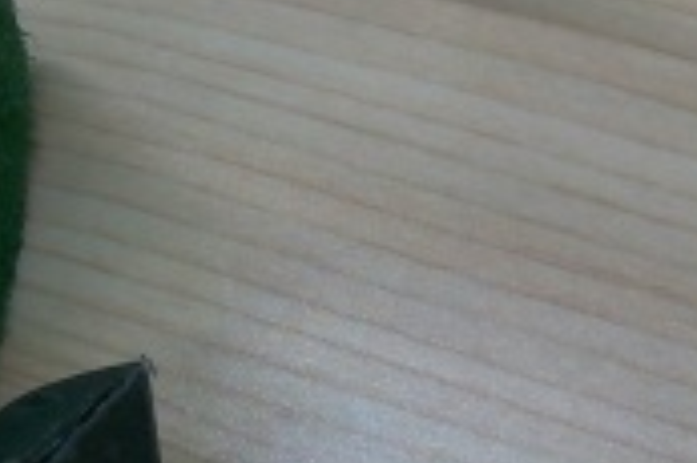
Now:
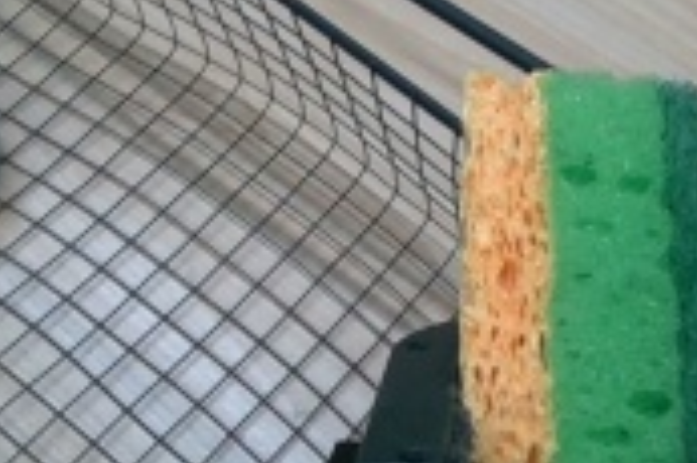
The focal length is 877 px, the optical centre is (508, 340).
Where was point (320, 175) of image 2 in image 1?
out of view
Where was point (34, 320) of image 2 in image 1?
out of view
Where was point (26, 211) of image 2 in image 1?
out of view
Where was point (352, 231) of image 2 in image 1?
out of view
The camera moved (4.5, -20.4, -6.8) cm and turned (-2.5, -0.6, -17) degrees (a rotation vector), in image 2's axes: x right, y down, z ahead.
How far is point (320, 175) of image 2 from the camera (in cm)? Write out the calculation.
Same point in image 1: out of view, so can't triangulate
Depth by eye: about 28.1 cm
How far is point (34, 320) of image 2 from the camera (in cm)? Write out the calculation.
Same point in image 1: out of view, so can't triangulate
Depth by eye: about 25.3 cm
